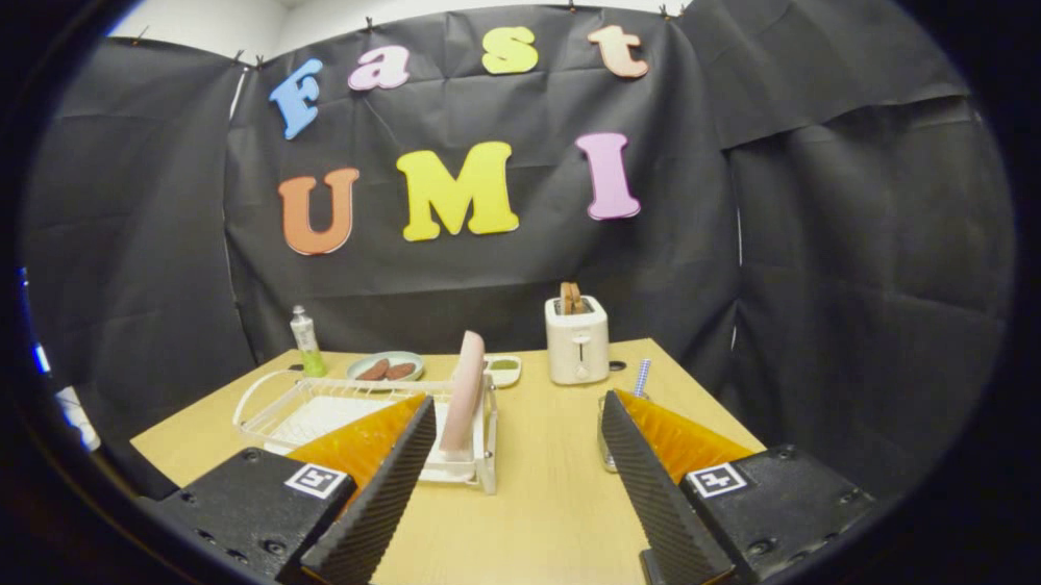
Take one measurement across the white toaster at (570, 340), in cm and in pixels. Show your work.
Real span: about 12.3 cm
Edge pixels: (547, 342), (608, 338)
Span in pixels = sqrt((608 - 547)^2 + (342 - 338)^2) = 61 px
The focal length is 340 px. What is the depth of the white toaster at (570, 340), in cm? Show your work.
Distance = focal length * real span / span in pixels = 340 * 12.3 / 61 = 68.6 cm
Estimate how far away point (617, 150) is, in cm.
94.8
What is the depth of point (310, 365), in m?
0.691
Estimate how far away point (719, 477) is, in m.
0.058
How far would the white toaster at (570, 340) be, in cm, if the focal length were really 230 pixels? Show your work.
Distance = focal length * real span / span in pixels = 230 * 12.3 / 61 = 46.4 cm
